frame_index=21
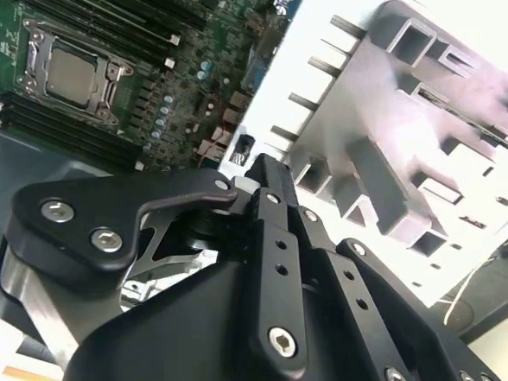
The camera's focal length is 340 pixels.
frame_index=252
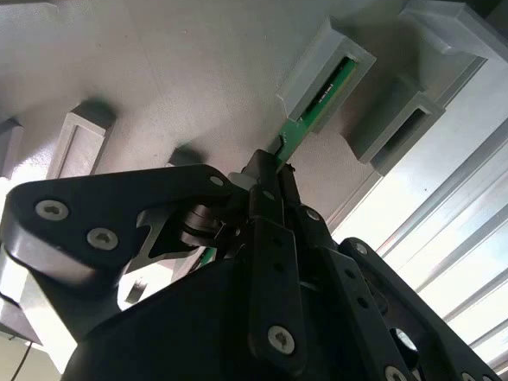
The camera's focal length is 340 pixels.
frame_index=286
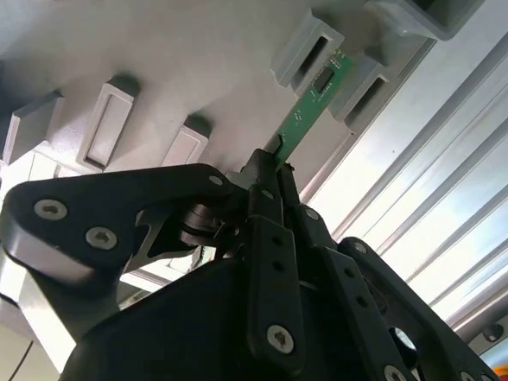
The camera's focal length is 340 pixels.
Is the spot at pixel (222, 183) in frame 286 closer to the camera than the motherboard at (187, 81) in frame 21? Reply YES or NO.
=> YES
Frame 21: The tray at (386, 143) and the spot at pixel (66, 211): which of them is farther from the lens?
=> The tray at (386, 143)
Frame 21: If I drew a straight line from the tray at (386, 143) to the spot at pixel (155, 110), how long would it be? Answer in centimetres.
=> 24.3 cm
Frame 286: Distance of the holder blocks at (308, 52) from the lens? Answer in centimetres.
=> 16.6 cm
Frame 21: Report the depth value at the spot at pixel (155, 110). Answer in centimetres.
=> 34.2 cm
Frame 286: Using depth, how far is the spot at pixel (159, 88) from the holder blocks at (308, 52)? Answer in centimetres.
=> 8.6 cm
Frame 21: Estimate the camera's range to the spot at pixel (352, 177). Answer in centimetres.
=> 38.9 cm
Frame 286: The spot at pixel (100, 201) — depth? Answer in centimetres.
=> 8.3 cm
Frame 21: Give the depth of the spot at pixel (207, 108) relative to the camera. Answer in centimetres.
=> 33.8 cm
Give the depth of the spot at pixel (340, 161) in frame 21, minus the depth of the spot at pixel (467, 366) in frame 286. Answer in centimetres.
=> 29.5 cm
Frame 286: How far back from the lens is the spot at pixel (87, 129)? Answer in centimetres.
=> 19.8 cm
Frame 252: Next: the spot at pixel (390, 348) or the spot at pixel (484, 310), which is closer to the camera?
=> The spot at pixel (390, 348)
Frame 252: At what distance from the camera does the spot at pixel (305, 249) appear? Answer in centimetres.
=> 11.2 cm
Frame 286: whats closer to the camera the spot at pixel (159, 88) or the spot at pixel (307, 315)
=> The spot at pixel (307, 315)
